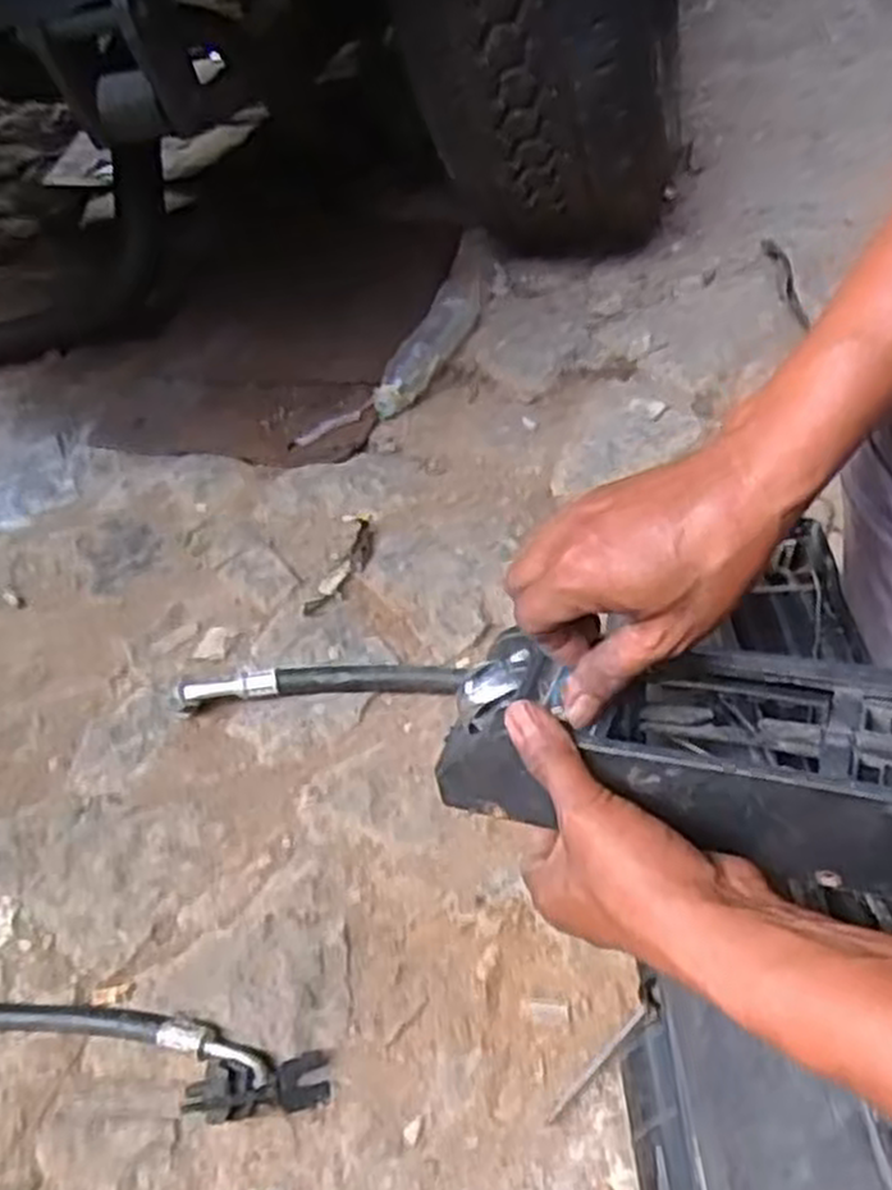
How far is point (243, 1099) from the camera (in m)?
0.674
